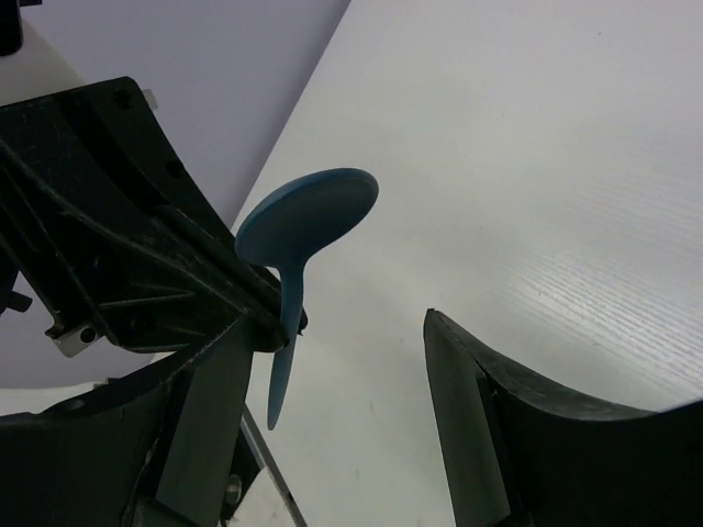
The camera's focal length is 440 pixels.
Camera distance of the spot at (194, 112)? Reply in plain English.
The distance between the lens and the spot at (194, 112) is 64 cm.
Camera-to-spot at (1, 329) range? Reply in plain English.
The scene depth at the spot at (1, 329) is 64 cm.
Report the point-to-point distance between the spot at (1, 329) and the spot at (685, 55). Reply in plain English.
The distance separating the spot at (1, 329) and the spot at (685, 55) is roughly 85 cm.
Which is the closer of the two, the spot at (489, 506) or the spot at (99, 377)? Reply in plain English.
Between the spot at (489, 506) and the spot at (99, 377), the one more in the foreground is the spot at (489, 506).
Let me know the depth of the spot at (543, 123). Reply in plain English.
The spot at (543, 123) has a depth from the camera of 34 cm.
What's the as-the-crow-flies distance from the spot at (509, 469) to the spot at (99, 377)? Reply in plain English.
A string stretched from the spot at (509, 469) to the spot at (99, 377) would measure 82 cm.
What's the range from the camera to the spot at (685, 55)? Reply in plain English.
In this image, the depth of the spot at (685, 55) is roughly 28 cm.
Can you tell how far the spot at (509, 469) is from the camera? Reply in plain English.
Along the camera's viewing axis, the spot at (509, 469) is 7 cm out.
